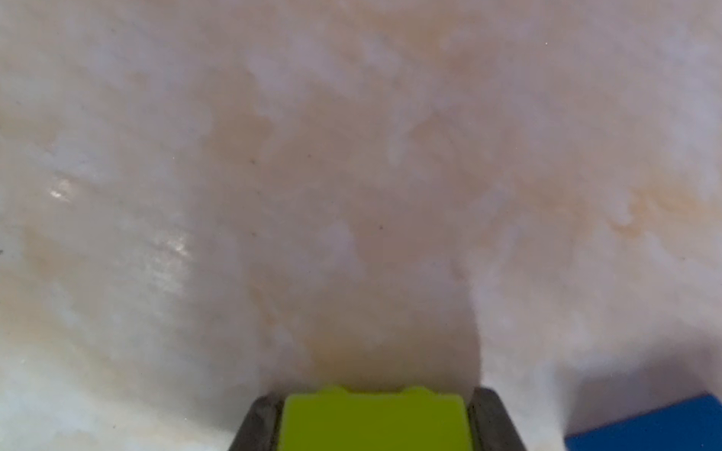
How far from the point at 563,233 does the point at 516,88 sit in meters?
0.03

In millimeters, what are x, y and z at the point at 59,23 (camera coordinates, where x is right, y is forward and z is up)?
(-45, 74, 29)

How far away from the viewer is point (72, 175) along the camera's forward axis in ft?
0.27

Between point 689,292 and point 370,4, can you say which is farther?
point 689,292

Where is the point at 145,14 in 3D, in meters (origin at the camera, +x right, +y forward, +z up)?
(-0.033, 0.074, 0.030)

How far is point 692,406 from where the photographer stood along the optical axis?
10.9 centimetres

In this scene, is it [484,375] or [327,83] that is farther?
[484,375]

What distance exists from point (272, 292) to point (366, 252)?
0.059 feet

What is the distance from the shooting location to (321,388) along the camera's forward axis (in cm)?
10.3

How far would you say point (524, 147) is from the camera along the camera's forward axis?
0.09 metres

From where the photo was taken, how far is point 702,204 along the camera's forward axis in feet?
0.30

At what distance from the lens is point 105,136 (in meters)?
0.08

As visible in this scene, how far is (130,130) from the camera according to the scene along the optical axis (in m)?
0.08

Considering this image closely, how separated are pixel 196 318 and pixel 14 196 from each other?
3.5cm

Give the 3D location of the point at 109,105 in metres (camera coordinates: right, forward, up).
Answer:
(-0.039, 0.079, 0.018)

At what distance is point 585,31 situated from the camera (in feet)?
0.26

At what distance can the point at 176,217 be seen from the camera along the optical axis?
0.09m

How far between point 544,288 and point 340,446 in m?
0.04

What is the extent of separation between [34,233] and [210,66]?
4.0 centimetres

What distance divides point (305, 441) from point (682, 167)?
0.08 metres
